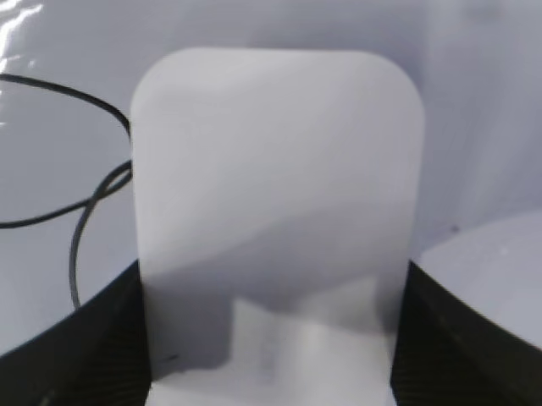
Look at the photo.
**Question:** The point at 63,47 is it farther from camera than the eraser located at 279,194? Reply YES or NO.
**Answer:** YES

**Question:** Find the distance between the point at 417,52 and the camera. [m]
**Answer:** 0.129 m

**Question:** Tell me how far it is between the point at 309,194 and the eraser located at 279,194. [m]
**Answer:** 0.006 m

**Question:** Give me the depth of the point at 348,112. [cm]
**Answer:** 8.3 cm

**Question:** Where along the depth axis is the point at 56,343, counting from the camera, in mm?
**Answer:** 74 mm

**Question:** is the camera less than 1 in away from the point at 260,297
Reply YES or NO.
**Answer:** NO

